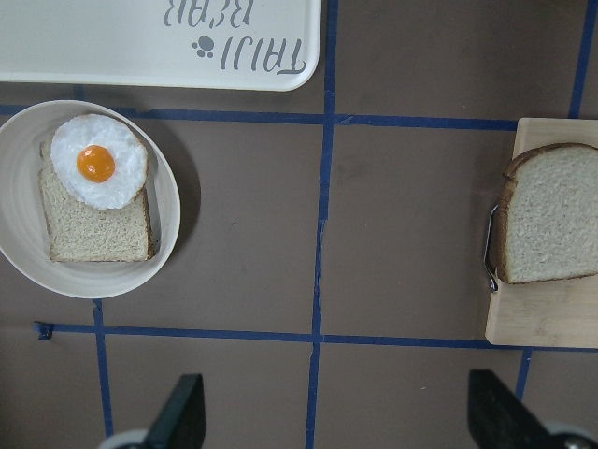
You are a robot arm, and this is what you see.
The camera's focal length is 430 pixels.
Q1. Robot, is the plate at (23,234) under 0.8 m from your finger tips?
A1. Yep

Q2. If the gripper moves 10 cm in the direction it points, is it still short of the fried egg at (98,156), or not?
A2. Yep

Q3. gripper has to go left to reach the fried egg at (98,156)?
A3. Yep

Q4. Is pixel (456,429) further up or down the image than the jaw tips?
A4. In the image, pixel (456,429) appears further down.

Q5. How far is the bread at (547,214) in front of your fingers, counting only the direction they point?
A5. 26.6 cm from the fingertips.

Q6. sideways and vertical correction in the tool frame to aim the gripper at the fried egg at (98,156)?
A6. The gripper should go 20.3 cm left and 9.3 cm up.

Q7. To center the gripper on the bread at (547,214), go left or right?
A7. The answer is right.

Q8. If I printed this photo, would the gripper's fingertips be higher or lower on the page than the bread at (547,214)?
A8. The gripper's fingertips are lower in the photo.

